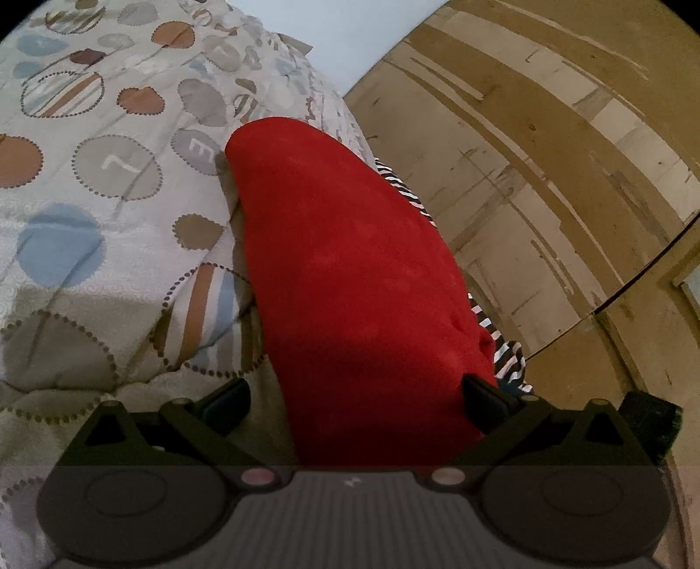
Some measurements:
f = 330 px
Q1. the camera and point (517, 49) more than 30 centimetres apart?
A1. yes

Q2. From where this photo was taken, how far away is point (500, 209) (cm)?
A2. approximately 79.9 centimetres

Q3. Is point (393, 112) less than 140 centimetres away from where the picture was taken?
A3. yes

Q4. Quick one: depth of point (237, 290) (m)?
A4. approximately 0.192 metres

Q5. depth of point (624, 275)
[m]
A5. approximately 0.567 metres

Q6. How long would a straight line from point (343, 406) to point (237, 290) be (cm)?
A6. approximately 10.1 centimetres

